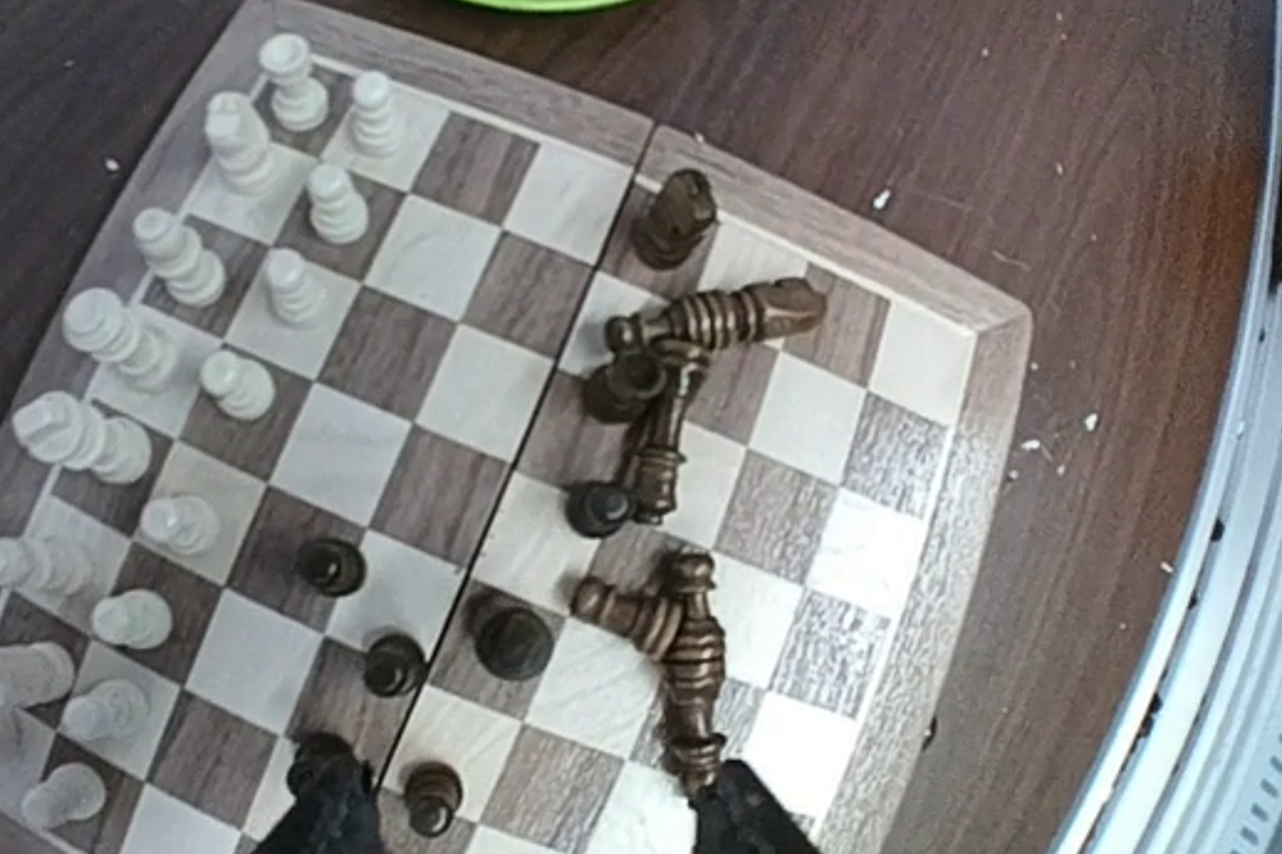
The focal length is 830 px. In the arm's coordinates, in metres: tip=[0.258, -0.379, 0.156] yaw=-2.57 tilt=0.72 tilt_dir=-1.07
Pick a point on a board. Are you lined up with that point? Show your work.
Board: pixel (434, 258)
Going straight down, the gripper lands at: (510, 701)
Offset right in the image: about -0.023 m
Offset up in the image: about 0.120 m
Image right, in the arm's axes = (cos(yaw), sin(yaw)) = (cos(-2.57), sin(-2.57)) = (-0.841, -0.541)
Image up, in the arm's axes = (-sin(yaw), cos(yaw)) = (0.541, -0.841)
Move = offset right * image right + offset up * image up = -0.023 * (-0.841, -0.541) + 0.120 * (0.541, -0.841) = (0.084, -0.088) m
Target = tip + move = (0.258, -0.379) + (0.084, -0.088) = (0.342, -0.467) m
Length of the move = sqrt(0.084^2 + (-0.088)^2) = 0.122 m
Lined up (within 0.02 m)? 0.122 >= 0.02, so no
